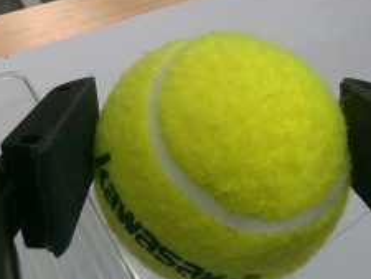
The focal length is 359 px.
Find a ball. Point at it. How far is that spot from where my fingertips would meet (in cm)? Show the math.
Where the fingertips would meet: at (210, 118), depth ≈ 10.8 cm
Ball: at (233, 141), depth ≈ 7.7 cm
Ahead = object depth − fingertip depth = 7.7 − 10.8 = -3.1 cm
Right of the fingertips ≈ 0.4 cm
Down from the fingertips ≈ 0.6 cm
Distance = √(ahead² + right² + down²) = √((-3.1)² + 0.4² + 0.6²) = 3.2 cm
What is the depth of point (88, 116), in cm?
9.9
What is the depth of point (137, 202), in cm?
8.3
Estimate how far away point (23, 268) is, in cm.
22.3
